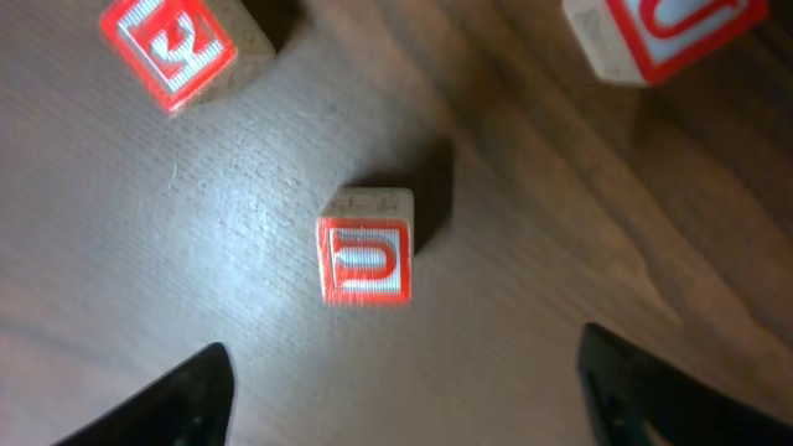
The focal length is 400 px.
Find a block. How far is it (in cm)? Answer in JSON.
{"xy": [364, 223], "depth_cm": 12.4}
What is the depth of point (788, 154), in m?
0.135
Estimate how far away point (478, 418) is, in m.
0.188
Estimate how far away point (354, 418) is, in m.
0.195
